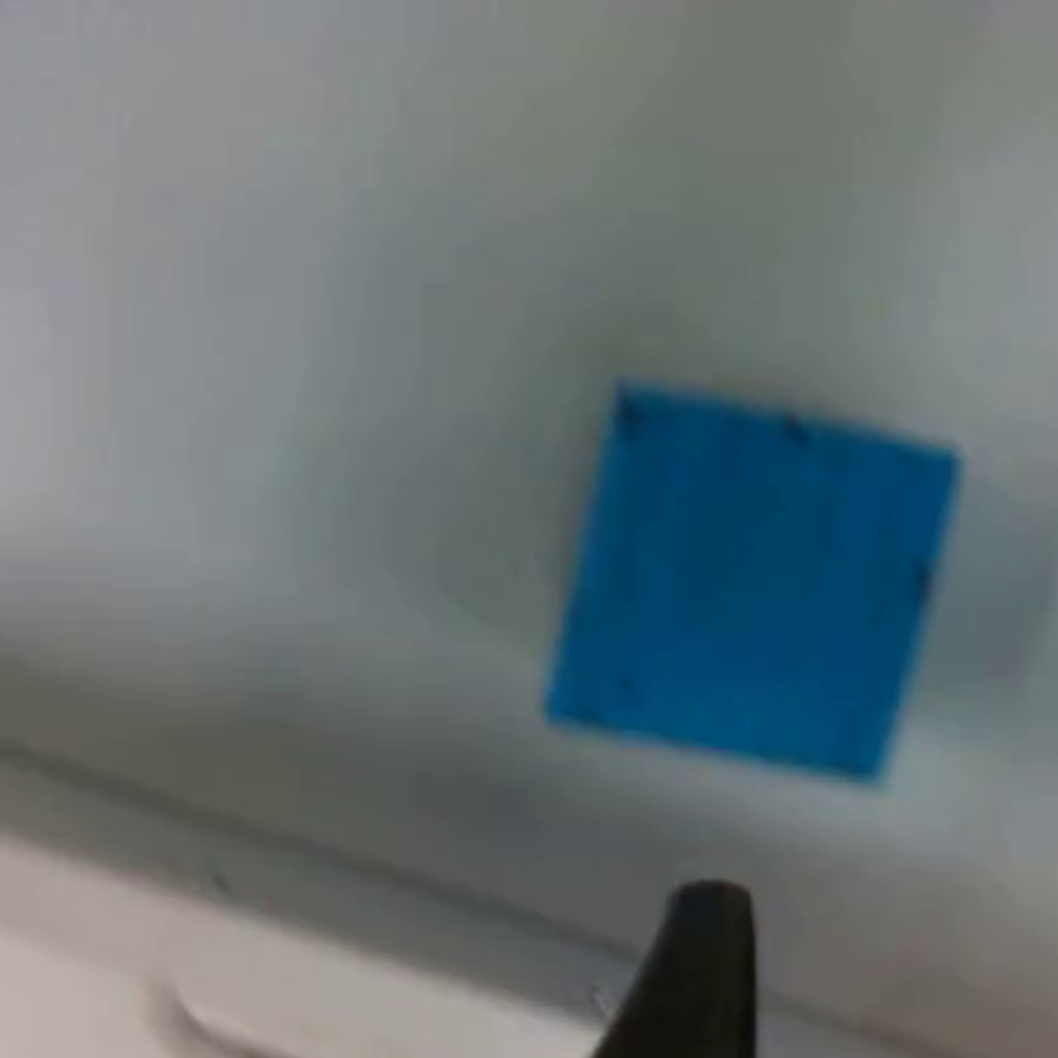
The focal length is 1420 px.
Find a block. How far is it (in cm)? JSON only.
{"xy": [755, 580], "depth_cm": 19.5}
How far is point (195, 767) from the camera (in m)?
0.253
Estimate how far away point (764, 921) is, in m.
0.256
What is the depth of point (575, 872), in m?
0.255
